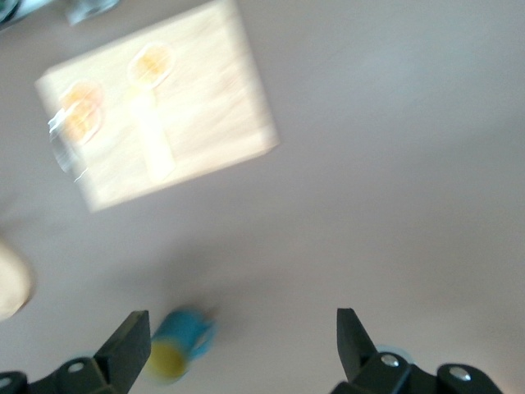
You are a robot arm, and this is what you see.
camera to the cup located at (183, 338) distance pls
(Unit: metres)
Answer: 0.517 meters
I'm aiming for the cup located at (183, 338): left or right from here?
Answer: left
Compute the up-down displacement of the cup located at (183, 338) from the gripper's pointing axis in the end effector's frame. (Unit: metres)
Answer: 0.210 meters down
